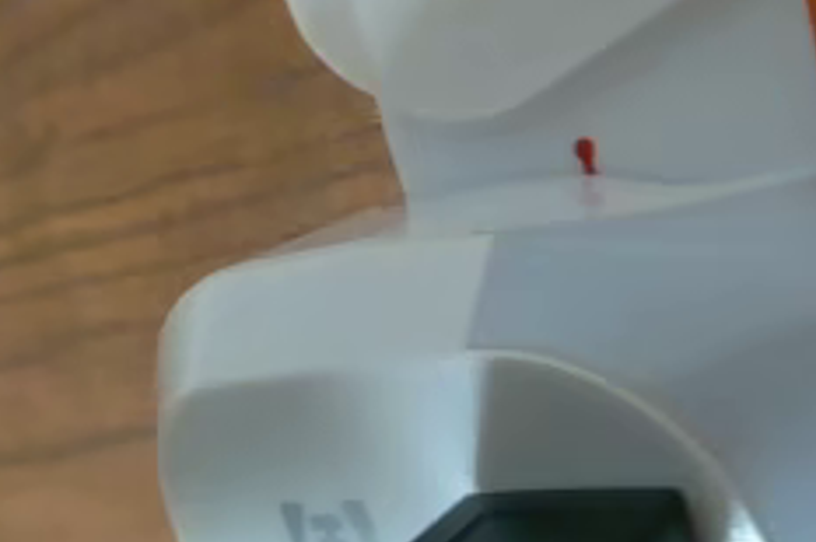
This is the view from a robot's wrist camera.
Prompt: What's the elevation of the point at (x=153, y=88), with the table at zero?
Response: 0.0 cm

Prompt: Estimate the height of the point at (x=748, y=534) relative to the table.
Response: 6.0 cm

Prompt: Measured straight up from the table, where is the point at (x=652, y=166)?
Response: 2.6 cm

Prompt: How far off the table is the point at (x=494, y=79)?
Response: 2.8 cm

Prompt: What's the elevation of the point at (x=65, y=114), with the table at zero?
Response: 0.0 cm

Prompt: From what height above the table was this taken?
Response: 11.9 cm

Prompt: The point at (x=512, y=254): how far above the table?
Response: 5.1 cm

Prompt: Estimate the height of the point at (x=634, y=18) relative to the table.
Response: 2.8 cm

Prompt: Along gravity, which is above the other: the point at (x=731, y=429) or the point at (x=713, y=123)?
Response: the point at (x=731, y=429)

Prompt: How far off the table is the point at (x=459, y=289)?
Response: 5.4 cm

